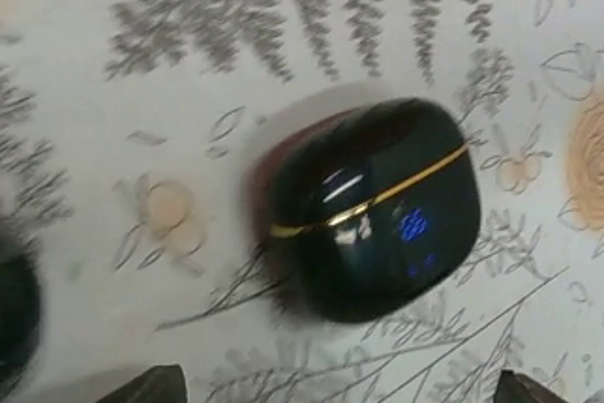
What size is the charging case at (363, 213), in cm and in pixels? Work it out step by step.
True size ≈ 5.1 cm
Endpoints: (270, 245), (475, 177)
Apparent size = sqrt((475 - 270)^2 + (245 - 177)^2) = 216 px
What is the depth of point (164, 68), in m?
0.146
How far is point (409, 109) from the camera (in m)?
0.163
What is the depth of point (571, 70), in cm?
22.3
